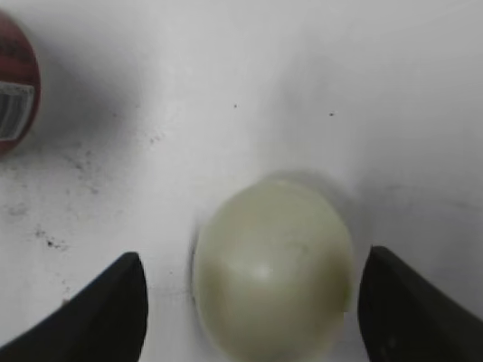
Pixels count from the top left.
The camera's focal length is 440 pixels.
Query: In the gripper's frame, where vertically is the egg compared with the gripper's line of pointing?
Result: 0.005 m up.
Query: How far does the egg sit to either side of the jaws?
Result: 0.005 m right.
